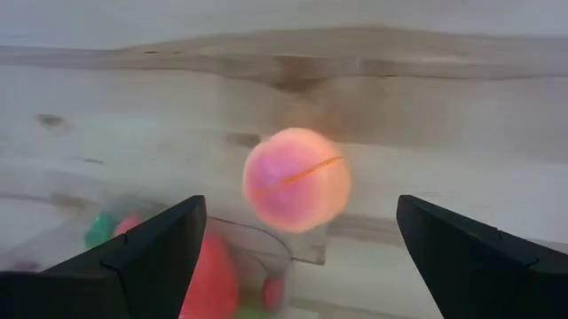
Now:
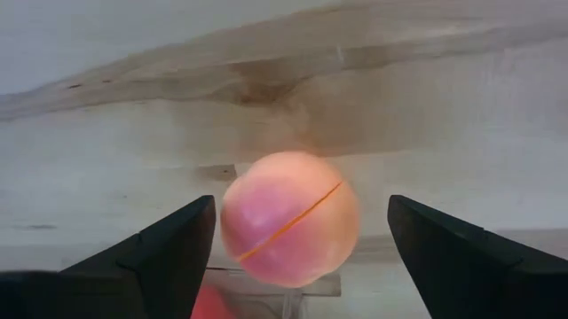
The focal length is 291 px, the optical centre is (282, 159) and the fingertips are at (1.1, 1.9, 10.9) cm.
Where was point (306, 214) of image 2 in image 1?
[308, 173]
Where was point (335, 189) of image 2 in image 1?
[333, 161]
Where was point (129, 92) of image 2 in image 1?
[191, 64]
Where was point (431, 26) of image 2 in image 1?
[432, 53]
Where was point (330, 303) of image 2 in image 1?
[313, 269]
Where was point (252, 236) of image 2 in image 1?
[268, 179]
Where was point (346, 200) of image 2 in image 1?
[339, 171]
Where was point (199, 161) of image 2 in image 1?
[233, 128]
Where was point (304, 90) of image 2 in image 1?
[327, 86]
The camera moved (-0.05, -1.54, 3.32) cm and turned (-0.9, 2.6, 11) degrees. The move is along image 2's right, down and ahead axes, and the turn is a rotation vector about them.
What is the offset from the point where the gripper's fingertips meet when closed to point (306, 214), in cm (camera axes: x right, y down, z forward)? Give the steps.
Match in image 1: (308, 173)
Lens distortion: small
Corrected for the turn = (308, 173) rotated by (0.9, -2.6, -11) degrees = (297, 164)
Shift in y = 164 - 214 = -50 px
Pixels from centre = 164 - 159 = 5 px
Depth = (focal length * move down - pixels from centre * move ahead) / shift = (291 * (-1.54) - 5 * 3.32) / (-50) = (-448.14 - 16.6) / (-50) = -464.74 / (-50) = 9.3 cm
Right of the camera = (x - centre x) * depth / focal length = (306 - 282) * 9.3 / 291 = 0.8 cm
Down from the camera = (y - centre y) * depth / focal length = (214 - 159) * 9.3 / 291 = 1.8 cm
Offset = (right, down, depth) - fingertips = (0.8, 1.8, 9.3) - (1.1, 1.9, 10.9) = (-0.3, -0.1, -1.6) cm
Between the fingers? yes
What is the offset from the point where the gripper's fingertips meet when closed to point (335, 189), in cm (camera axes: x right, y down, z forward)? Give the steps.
Match in image 1: (333, 161)
Lens distortion: small
Corrected for the turn = (333, 161) rotated by (0.9, -2.6, -11) degrees = (319, 148)
Shift in y = 148 - 189 = -41 px
Pixels from centre = 148 - 159 = -11 px
Depth = (focal length * move down - pixels from centre * move ahead) / shift = (291 * (-1.54) - (-11) * 3.32) / (-41) = (-448.14 - (-36.52)) / (-41) = -411.62 / (-41) = 10.0 cm
Right of the camera = (x - centre x) * depth / focal length = (335 - 282) * 10.0 / 291 = 1.8 cm
Down from the camera = (y - centre y) * depth / focal length = (189 - 159) * 10.0 / 291 = 1.0 cm
Offset = (right, down, depth) - fingertips = (1.8, 1.0, 10.0) - (1.1, 1.9, 10.9) = (0.7, -0.9, -0.9) cm
Between the fingers? maybe
